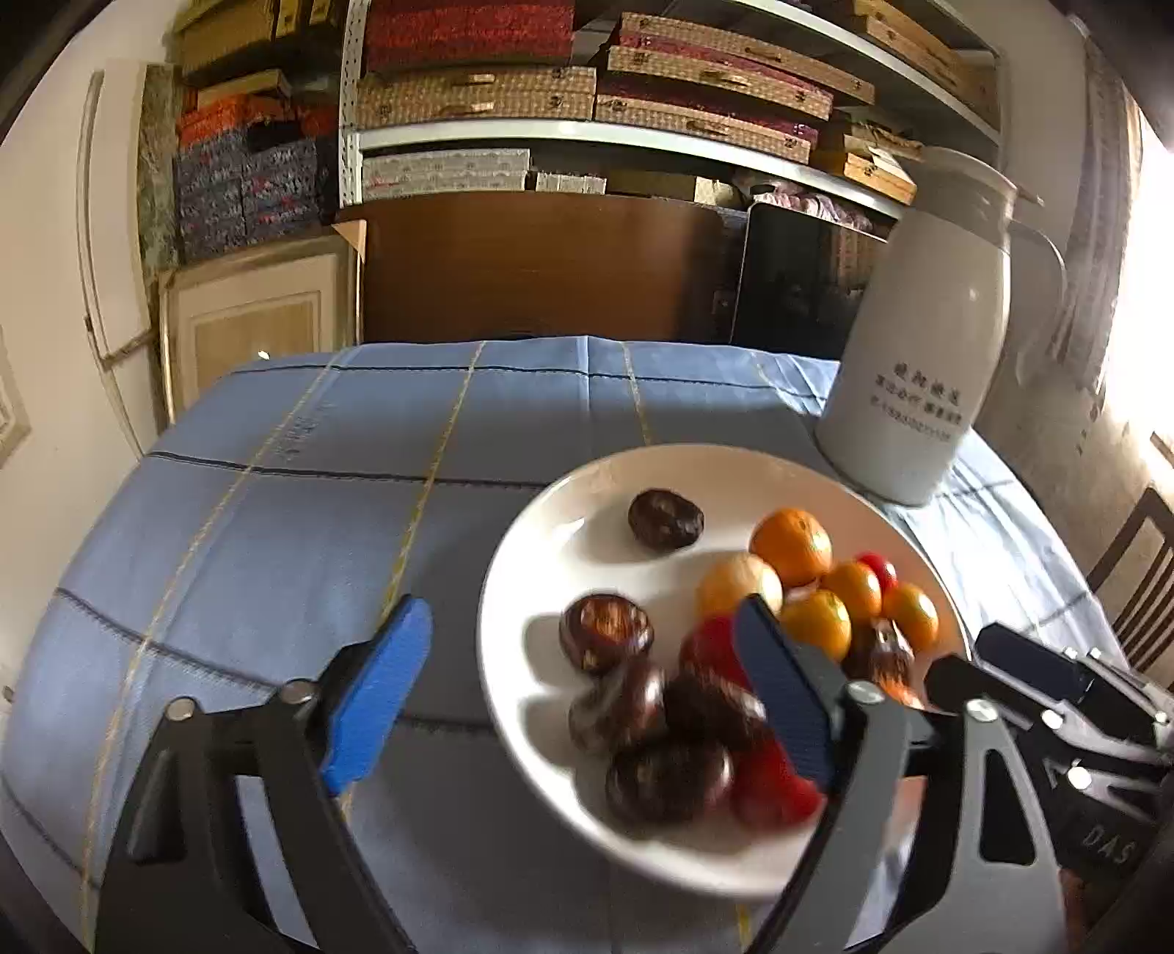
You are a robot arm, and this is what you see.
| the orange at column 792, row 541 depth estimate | 21 centimetres. |
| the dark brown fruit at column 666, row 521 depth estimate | 24 centimetres. |
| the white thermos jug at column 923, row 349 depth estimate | 25 centimetres. |
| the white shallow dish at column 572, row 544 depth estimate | 24 centimetres. |
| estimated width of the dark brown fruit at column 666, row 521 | 4 centimetres. |
